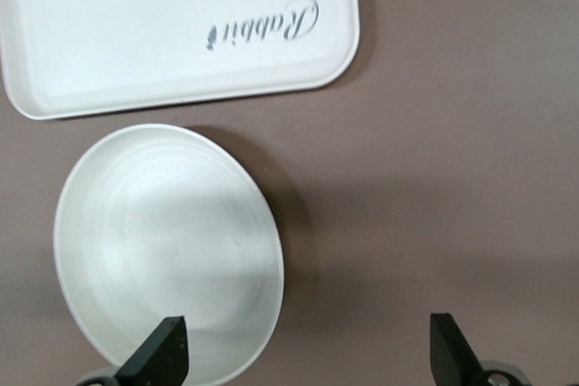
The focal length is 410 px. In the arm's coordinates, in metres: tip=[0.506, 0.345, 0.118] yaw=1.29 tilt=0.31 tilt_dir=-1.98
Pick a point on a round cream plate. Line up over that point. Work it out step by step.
Round cream plate: at (169, 251)
Where the gripper would land: (373, 246)
Gap right in the image ≈ -0.165 m
Gap up in the image ≈ -0.013 m
Image right, in the arm's axes = (cos(yaw), sin(yaw)) = (cos(1.29), sin(1.29)) = (0.277, 0.961)
Image up, in the arm's axes = (-sin(yaw), cos(yaw)) = (-0.961, 0.277)
Move = gap right × image right + gap up × image up = -0.165 × (0.277, 0.961) + (-0.013) × (-0.961, 0.277) = (-0.033, -0.162) m
Goal = tip + move = (0.506, 0.345) + (-0.033, -0.162) = (0.473, 0.183) m
Distance to move = √((-0.033)² + (-0.162)²) = 0.165 m
Already lined up (within 0.02 m)? 0.165 ≥ 0.02, so no
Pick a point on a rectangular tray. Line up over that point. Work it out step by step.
Rectangular tray: at (175, 11)
Where the gripper would land: (373, 246)
Gap right in the image ≈ -0.147 m
Gap up in the image ≈ 0.169 m
Image right, in the arm's axes = (cos(yaw), sin(yaw)) = (cos(1.29), sin(1.29)) = (0.277, 0.961)
Image up, in the arm's axes = (-sin(yaw), cos(yaw)) = (-0.961, 0.277)
Move = gap right × image right + gap up × image up = -0.147 × (0.277, 0.961) + 0.169 × (-0.961, 0.277) = (-0.203, -0.094) m
Goal = tip + move = (0.506, 0.345) + (-0.203, -0.094) = (0.303, 0.251) m
Distance to move = √((-0.203)² + (-0.094)²) = 0.224 m
Already lined up (within 0.02 m)? 0.224 ≥ 0.02, so no
